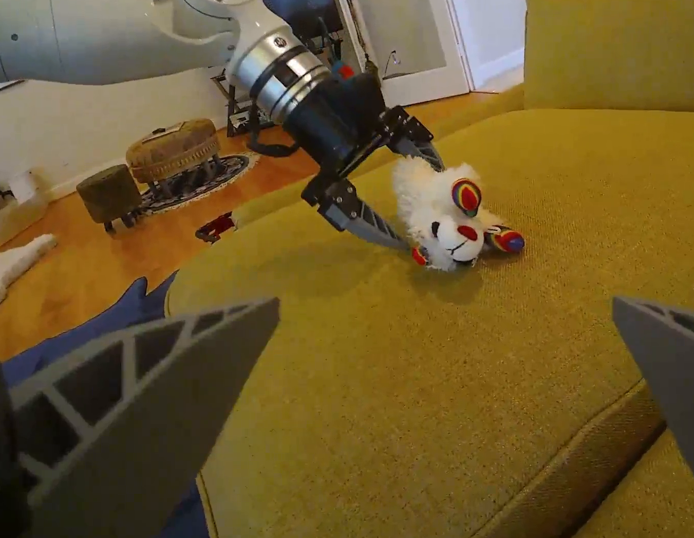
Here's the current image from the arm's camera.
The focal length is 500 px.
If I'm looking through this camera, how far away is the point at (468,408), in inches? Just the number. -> 12.5
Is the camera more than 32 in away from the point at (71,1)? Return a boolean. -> false
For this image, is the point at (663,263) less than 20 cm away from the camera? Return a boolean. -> false
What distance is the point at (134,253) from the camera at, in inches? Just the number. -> 114.9
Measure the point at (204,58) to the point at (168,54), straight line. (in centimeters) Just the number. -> 3.2
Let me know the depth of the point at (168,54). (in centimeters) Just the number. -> 45.0
